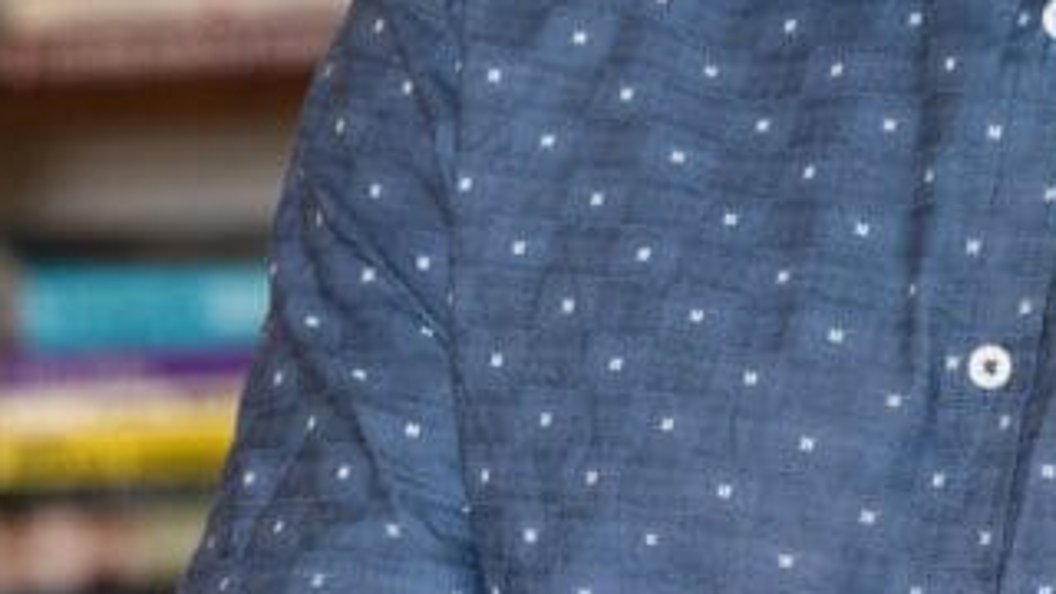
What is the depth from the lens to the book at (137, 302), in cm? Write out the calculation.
Edge pixels: (7, 307), (266, 307)
Real size parallel to the image plane ≈ 14.8 cm
Apparent size = 266 - 7 = 259 px
Focal length ≈ 4940 px
Distance = focal length · real size / apparent size = 4940 · 14.8 / 259 = 282.3 cm
